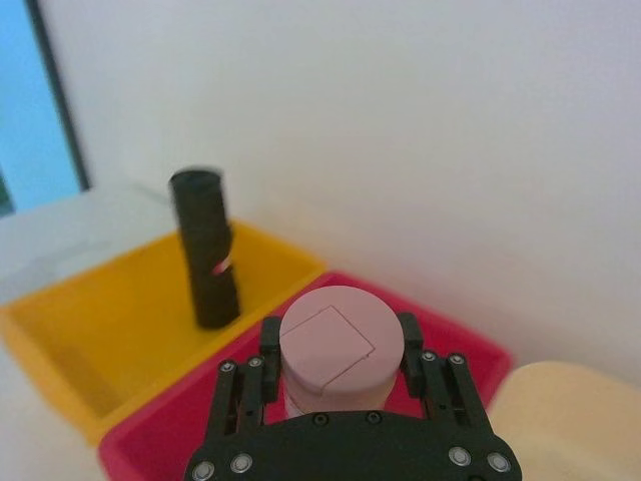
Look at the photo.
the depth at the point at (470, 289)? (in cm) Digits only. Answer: 38.7
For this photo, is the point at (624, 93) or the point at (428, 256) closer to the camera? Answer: point at (624, 93)
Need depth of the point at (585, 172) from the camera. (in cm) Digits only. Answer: 28.9
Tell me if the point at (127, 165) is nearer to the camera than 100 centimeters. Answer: Yes.
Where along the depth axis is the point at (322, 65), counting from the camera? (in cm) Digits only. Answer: 38.8
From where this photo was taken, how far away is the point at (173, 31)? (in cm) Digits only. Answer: 50.4
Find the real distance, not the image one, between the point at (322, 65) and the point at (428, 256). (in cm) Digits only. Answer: 21.7
